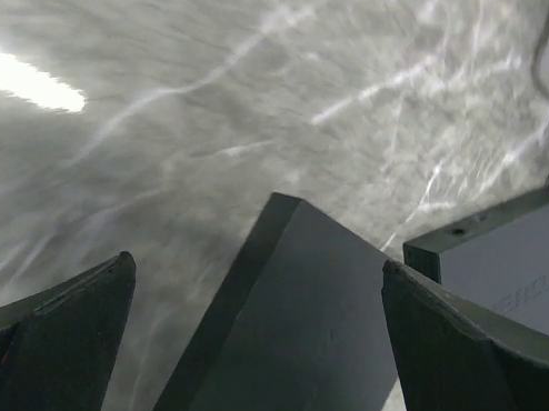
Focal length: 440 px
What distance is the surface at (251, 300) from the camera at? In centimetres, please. 16.9 centimetres
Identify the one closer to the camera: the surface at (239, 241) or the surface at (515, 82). the surface at (239, 241)
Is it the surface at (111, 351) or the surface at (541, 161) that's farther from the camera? the surface at (541, 161)
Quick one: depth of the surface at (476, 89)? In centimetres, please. 24.8 centimetres
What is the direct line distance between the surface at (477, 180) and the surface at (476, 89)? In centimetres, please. 5.3 centimetres
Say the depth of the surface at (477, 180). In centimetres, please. 25.9 centimetres
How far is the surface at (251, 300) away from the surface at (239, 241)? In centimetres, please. 3.1 centimetres
